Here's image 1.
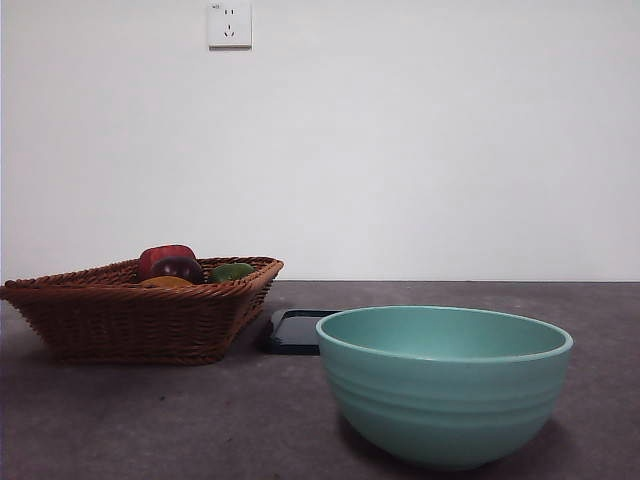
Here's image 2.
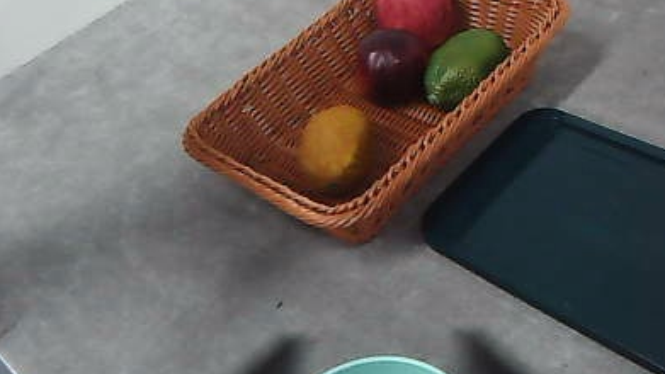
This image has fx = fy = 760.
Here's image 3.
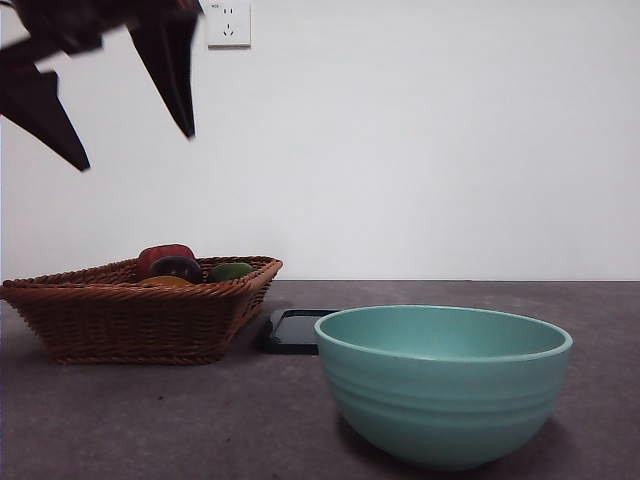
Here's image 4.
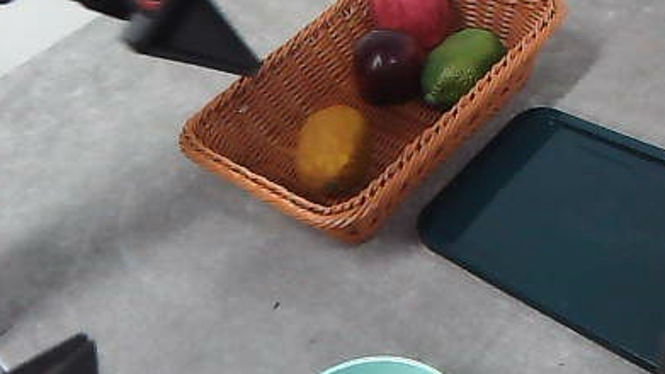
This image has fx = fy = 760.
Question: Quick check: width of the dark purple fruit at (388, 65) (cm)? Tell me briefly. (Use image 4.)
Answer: 5.5 cm, roughly.

